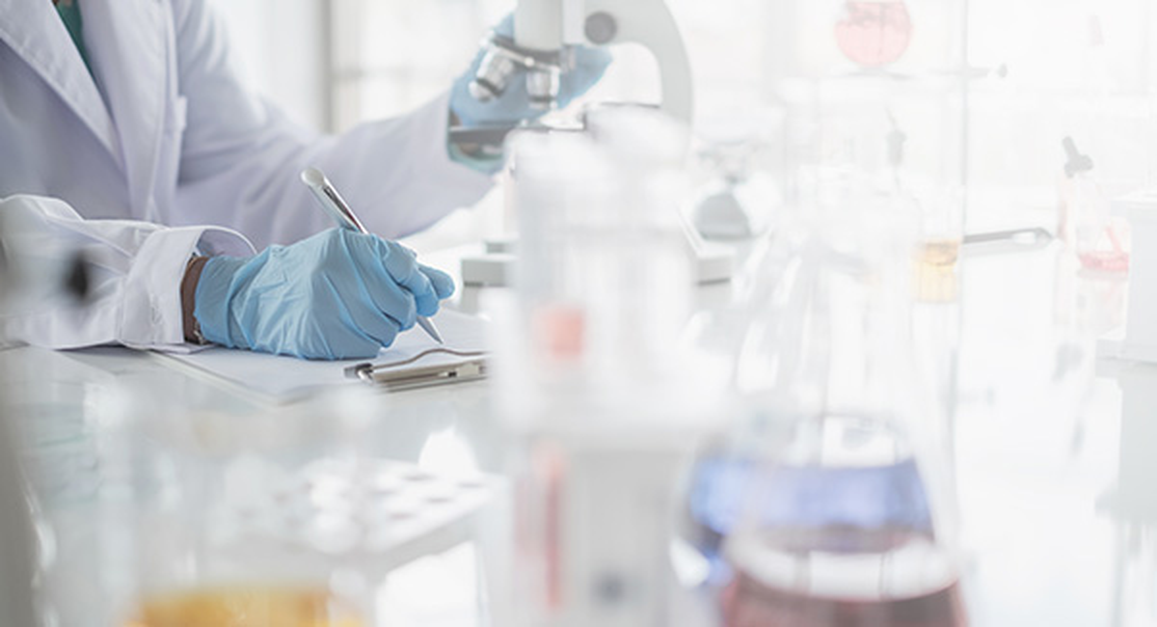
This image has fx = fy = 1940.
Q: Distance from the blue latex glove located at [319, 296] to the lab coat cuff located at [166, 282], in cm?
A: 13.6 cm
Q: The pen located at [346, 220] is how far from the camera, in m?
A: 1.265 m
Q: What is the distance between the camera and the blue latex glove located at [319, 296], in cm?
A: 123.3 cm
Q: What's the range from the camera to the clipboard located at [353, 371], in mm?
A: 1221 mm
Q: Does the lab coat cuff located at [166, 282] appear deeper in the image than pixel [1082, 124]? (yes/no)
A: no
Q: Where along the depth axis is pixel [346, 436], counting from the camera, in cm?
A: 74.7 cm
